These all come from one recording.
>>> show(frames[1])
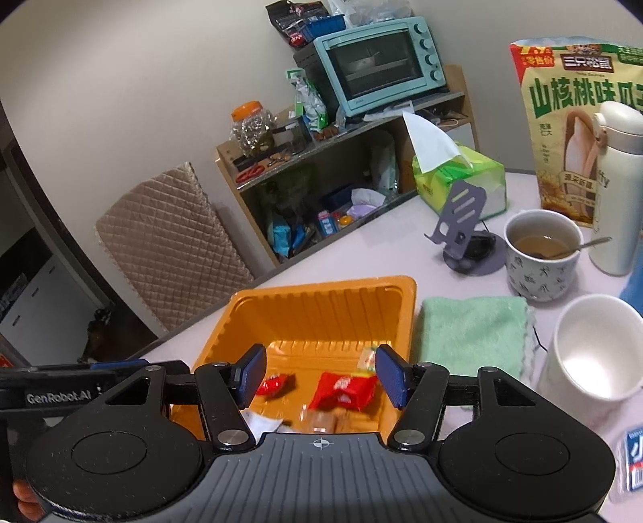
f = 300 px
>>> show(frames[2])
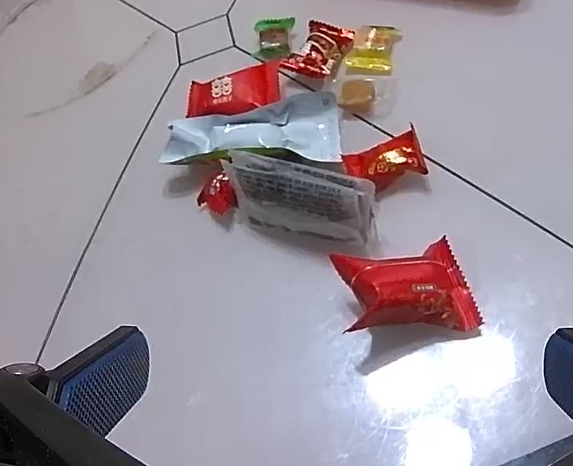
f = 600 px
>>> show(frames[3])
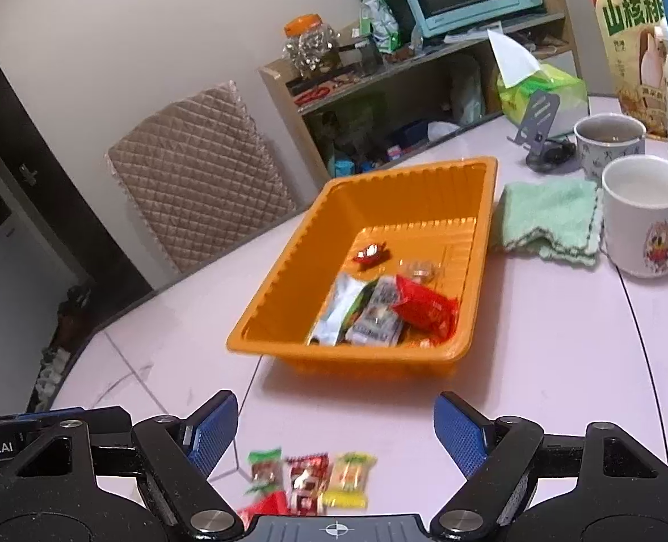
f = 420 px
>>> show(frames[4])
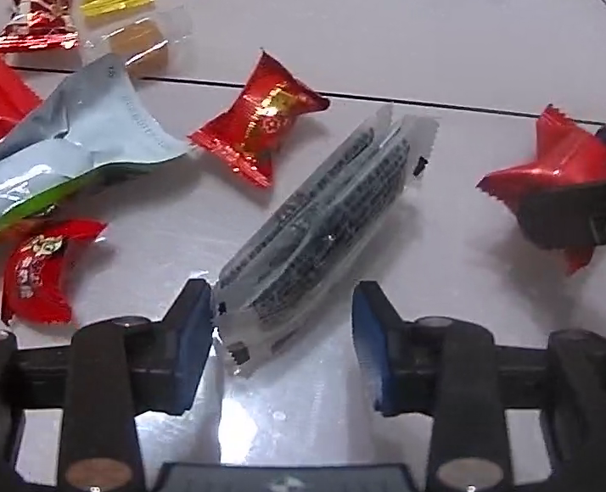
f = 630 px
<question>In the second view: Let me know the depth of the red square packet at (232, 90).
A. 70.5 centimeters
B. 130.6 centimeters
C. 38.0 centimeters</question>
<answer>C</answer>
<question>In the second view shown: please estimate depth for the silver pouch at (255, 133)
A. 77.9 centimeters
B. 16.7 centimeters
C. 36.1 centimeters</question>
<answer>C</answer>
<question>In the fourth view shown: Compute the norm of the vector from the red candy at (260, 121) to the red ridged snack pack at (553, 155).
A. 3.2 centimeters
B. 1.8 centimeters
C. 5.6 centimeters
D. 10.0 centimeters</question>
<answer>D</answer>
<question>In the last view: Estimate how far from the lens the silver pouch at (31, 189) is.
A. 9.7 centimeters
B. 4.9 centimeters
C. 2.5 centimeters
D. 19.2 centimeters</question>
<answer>D</answer>
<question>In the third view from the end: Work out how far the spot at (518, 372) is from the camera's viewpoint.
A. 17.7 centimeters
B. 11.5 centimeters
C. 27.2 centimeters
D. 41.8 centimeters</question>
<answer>C</answer>
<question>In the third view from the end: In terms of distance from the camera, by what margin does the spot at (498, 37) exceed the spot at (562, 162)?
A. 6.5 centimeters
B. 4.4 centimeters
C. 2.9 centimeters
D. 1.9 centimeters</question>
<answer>A</answer>
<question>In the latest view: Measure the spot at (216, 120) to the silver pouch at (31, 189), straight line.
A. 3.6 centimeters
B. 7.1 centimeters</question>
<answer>B</answer>
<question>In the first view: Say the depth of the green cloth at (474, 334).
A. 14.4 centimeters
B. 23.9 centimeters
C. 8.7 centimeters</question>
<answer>B</answer>
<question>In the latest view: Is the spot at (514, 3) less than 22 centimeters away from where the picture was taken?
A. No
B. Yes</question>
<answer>A</answer>
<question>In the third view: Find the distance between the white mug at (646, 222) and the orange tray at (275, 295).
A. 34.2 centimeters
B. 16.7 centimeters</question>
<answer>A</answer>
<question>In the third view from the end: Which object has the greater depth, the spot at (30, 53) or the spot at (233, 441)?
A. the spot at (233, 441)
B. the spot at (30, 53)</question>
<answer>B</answer>
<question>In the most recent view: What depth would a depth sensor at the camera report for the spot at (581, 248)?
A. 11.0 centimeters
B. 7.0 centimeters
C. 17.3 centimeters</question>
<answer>C</answer>
